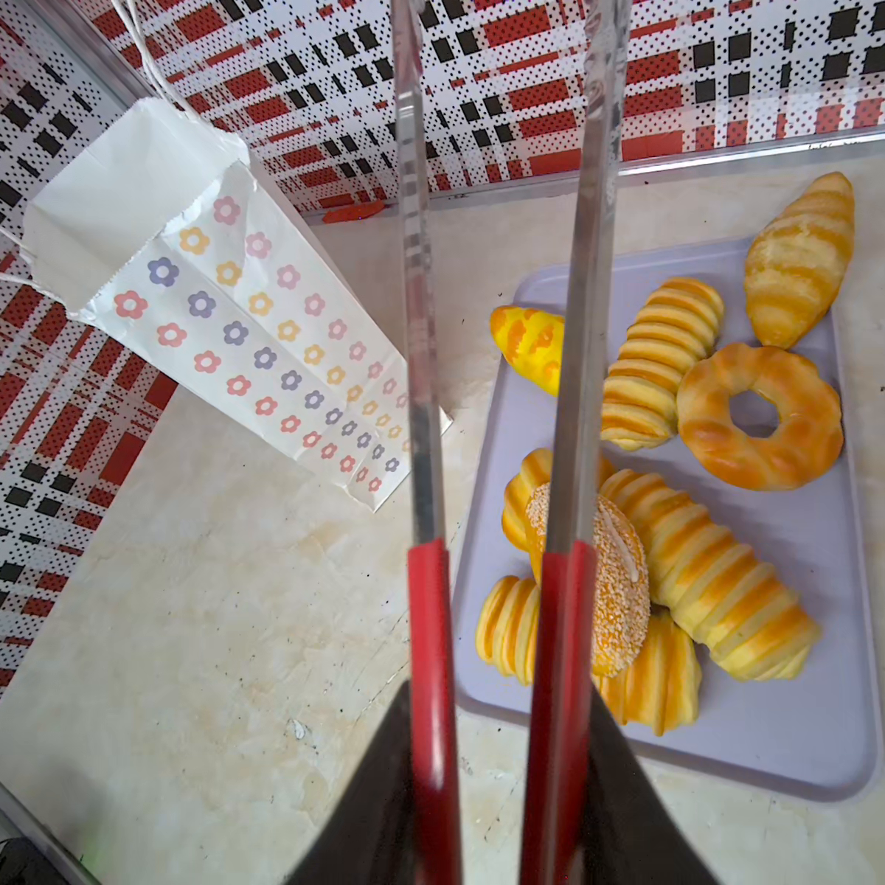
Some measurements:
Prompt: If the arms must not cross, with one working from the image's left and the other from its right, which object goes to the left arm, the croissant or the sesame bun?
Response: the sesame bun

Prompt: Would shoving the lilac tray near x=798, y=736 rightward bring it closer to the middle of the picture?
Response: no

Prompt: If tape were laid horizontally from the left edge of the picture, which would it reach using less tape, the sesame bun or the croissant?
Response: the sesame bun

